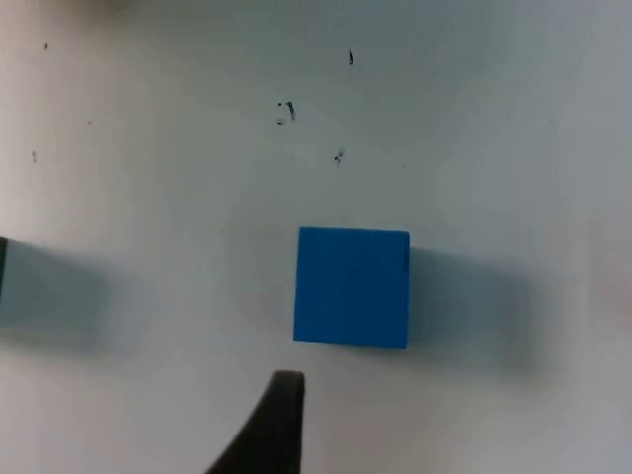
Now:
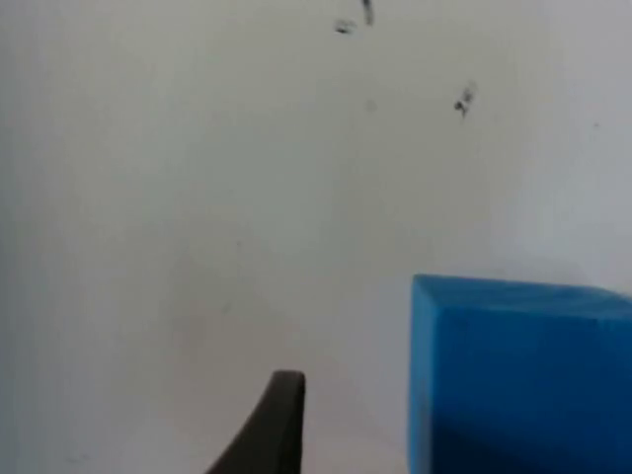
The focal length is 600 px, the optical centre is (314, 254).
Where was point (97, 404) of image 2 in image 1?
[144, 316]
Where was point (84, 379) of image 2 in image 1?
[138, 303]
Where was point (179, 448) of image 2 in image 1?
[188, 340]
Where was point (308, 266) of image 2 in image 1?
[260, 239]
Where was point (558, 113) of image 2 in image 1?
[384, 161]
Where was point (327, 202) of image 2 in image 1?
[270, 207]
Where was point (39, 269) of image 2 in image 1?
[119, 244]
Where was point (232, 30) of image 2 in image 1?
[225, 123]
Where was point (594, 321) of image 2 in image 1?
[368, 232]
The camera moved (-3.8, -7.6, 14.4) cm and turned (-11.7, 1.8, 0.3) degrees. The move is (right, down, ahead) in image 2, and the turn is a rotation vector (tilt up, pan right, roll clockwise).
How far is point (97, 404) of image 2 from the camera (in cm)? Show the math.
Match in image 1: (144, 316)
Lens distortion: small
Without the rotation = (144, 316) rotated by (11.7, -1.8, -0.3) degrees = (123, 194)
Parallax in y = 194 − 404 = -210 px
Pixels from centre = 194 − 254 = -60 px
Depth = (focal length × move down − pixels from centre × move ahead) ÷ parallax = (600 × (-7.6) − (-60) × 14.4) ÷ (-210) = (-4560 − (-864)) ÷ (-210) = -3696 ÷ (-210) = 17.6 cm
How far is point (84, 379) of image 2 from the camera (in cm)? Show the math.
Match in image 1: (138, 303)
Lens distortion: small
Without the rotation = (138, 303) rotated by (11.7, -1.8, -0.3) degrees = (116, 181)
Parallax in y = 181 − 379 = -198 px
Pixels from centre = 181 − 254 = -73 px
Depth = (focal length × move down − pixels from centre × move ahead) ÷ parallax = (600 × (-7.6) − (-73) × 14.4) ÷ (-198) = (-4560 − (-1051.2)) ÷ (-198) = -3508.8 ÷ (-198) = 17.7 cm
